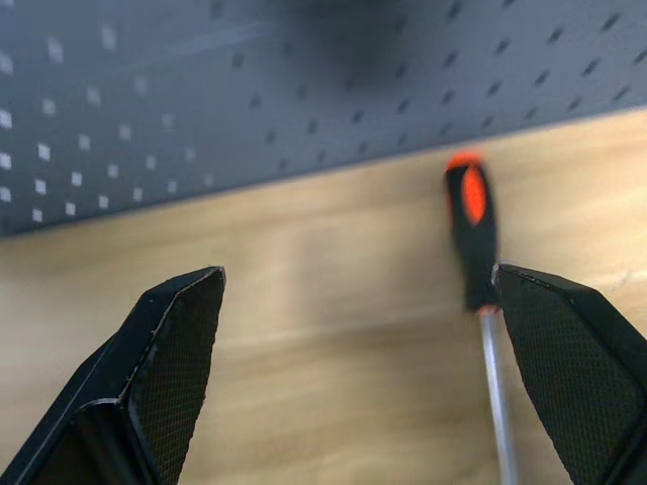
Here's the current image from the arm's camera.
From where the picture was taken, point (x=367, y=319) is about 19.8 cm away.
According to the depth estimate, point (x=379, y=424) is 17.5 cm from the camera.
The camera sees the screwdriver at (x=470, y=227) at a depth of 19.4 cm.
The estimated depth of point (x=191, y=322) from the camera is 7.9 cm.
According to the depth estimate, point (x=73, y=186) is 24.9 cm from the camera.
